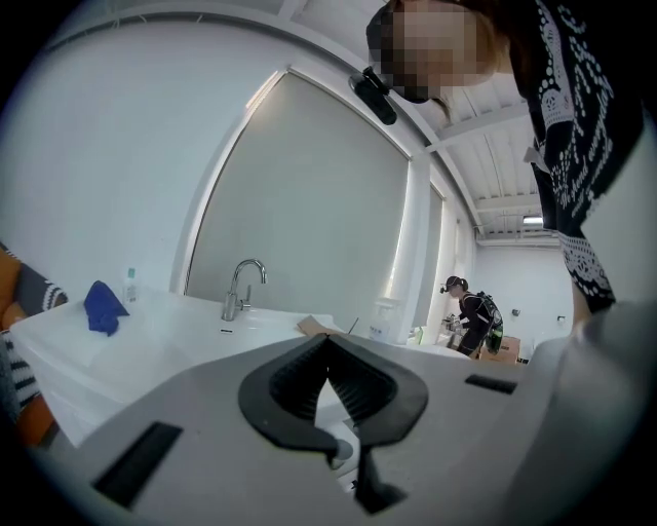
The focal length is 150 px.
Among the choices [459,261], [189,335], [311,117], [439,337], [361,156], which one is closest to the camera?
[189,335]

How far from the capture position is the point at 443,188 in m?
1.766

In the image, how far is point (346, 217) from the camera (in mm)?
1073

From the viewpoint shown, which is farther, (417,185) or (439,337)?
(439,337)

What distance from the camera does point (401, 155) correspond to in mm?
1427

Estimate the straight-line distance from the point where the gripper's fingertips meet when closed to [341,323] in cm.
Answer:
108.0

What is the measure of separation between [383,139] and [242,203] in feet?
4.802

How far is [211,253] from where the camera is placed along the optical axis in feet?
2.185

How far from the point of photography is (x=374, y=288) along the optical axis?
1.265 meters

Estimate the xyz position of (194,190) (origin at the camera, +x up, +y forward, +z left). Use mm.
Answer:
(281, 479, 526)

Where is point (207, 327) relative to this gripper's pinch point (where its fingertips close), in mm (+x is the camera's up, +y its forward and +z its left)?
(-180, 331, 420)

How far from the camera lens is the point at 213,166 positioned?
0.566 m

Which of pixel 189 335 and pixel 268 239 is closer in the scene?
pixel 189 335

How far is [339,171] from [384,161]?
1.961ft

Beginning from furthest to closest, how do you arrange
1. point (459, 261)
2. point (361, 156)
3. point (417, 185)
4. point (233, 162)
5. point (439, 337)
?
point (459, 261)
point (439, 337)
point (417, 185)
point (361, 156)
point (233, 162)

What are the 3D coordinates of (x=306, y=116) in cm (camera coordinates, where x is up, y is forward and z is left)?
(102.9, 86.3, 13.8)

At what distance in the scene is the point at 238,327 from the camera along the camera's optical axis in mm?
515

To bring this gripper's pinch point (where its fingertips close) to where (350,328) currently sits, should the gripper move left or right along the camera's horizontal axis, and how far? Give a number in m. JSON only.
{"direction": "right", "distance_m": 0.186}

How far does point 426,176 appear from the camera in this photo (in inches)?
55.42

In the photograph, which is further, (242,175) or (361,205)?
(361,205)

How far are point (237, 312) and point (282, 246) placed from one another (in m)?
0.430

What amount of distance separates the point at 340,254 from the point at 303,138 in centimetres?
83.3

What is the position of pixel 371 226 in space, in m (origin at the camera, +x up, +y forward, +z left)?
(0.275, 1.203, -0.363)

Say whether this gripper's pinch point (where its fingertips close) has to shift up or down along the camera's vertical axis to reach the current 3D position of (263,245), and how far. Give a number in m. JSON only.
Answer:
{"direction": "up", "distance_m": 0.138}

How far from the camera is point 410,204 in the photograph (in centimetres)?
143.7

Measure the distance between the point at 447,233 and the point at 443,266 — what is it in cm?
49.0

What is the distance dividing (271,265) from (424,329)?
222.2 centimetres
